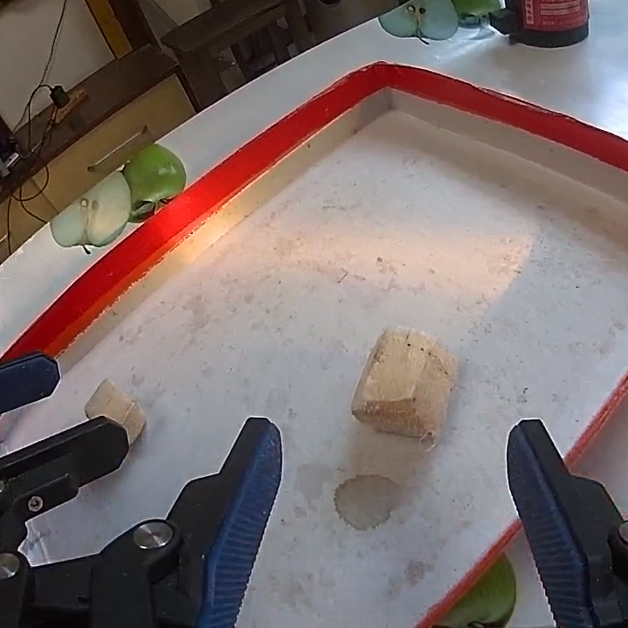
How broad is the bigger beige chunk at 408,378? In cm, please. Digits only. 2.9
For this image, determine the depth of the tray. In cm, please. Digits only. 23.4
